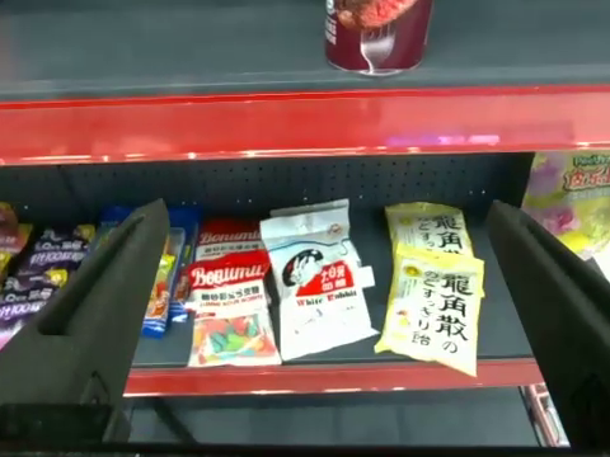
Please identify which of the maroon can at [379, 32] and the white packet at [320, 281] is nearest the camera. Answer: the maroon can
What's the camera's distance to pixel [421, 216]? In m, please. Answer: 0.725 meters
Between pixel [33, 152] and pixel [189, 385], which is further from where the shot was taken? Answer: pixel [189, 385]
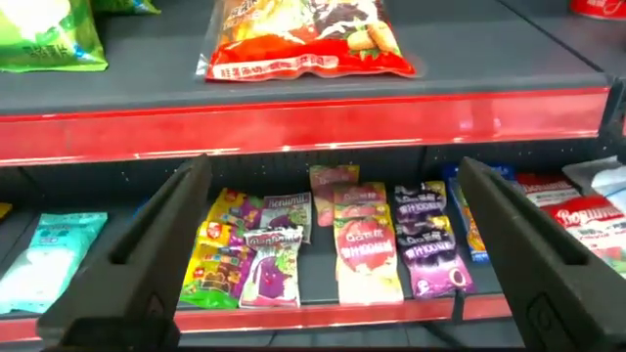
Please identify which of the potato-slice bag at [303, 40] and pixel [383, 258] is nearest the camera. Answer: the potato-slice bag at [303, 40]
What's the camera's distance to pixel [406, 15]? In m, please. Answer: 0.378 meters
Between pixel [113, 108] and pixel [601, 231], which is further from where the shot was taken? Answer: pixel [601, 231]
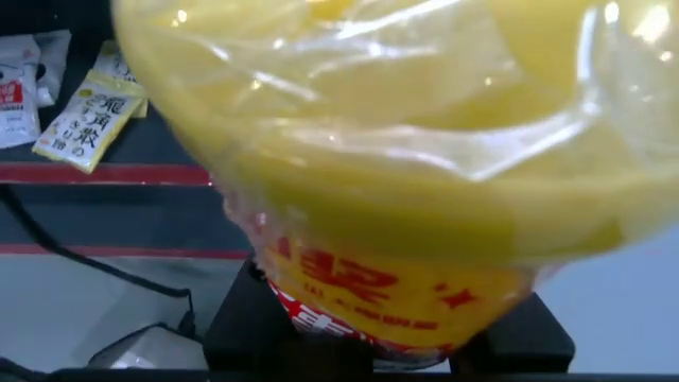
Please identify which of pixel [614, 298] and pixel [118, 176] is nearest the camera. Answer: pixel [118, 176]
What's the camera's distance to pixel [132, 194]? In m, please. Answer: 1.013 meters
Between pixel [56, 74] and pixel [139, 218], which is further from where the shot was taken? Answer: pixel [139, 218]
